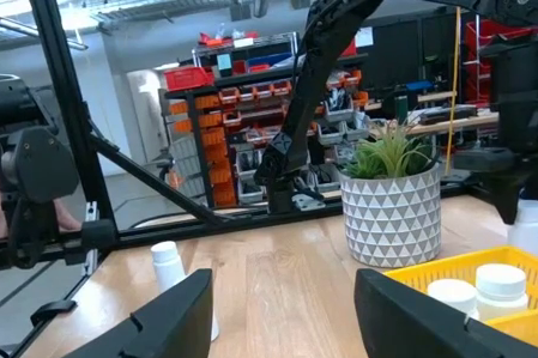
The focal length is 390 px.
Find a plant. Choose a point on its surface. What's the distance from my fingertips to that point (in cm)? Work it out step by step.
Where the fingertips would meet: pixel (284, 283), depth ≈ 10.9 cm
Plant: pixel (393, 157), depth ≈ 50.1 cm
Ahead = object depth - fingertip depth = 50.1 - 10.9 = 39.2 cm
Right of the fingertips ≈ 17.9 cm
Down from the fingertips ≈ -9.6 cm
Straight-line distance = √(ahead² + right² + down²) = √(39.2² + 17.9² + (-9.6)²) = 44.1 cm
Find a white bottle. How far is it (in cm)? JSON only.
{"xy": [529, 231], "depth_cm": 43.8}
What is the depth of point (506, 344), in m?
0.063
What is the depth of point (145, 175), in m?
0.752
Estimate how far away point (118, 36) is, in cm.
479.8
